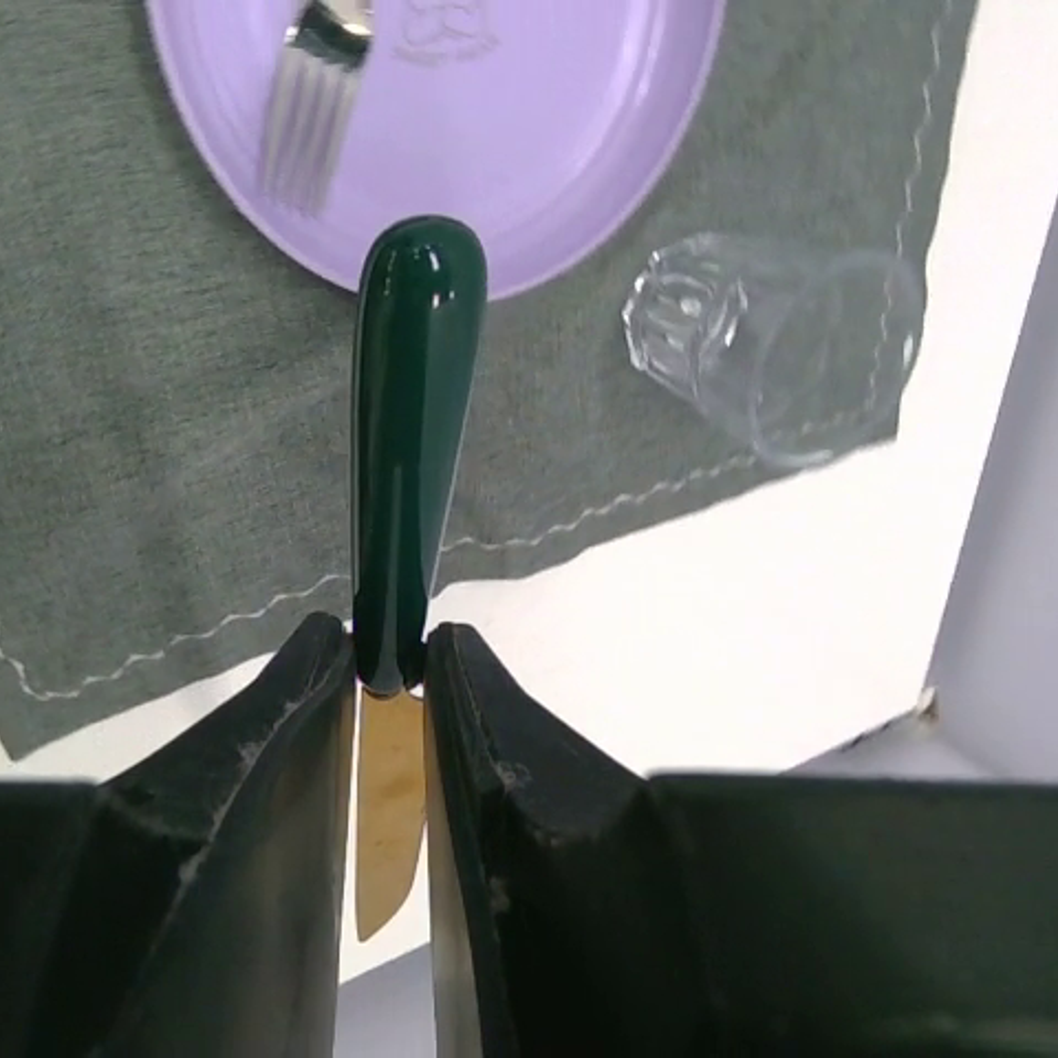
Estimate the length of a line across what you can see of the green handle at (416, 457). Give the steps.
Real span ≈ 1.3 cm
Opposite edges: (354, 447), (456, 464)
Apparent span = sqrt((456 - 354)^2 + (464 - 447)^2) = 103 px
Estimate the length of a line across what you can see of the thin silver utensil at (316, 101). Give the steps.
Real span ≈ 2.6 cm
Opposite edges: (272, 88), (351, 111)
Apparent span = sqrt((351 - 272)^2 + (111 - 88)^2) = 82 px
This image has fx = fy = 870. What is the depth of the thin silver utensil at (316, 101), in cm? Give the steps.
Distance = focal length * real span / apparent span = 870 * 2.6 / 82 = 27.6 cm
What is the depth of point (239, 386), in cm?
31.8
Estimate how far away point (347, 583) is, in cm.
37.9
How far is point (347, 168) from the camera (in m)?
0.293
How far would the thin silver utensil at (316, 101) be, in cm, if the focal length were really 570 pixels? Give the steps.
Distance = focal length * real span / apparent span = 570 * 2.6 / 82 = 18.1 cm
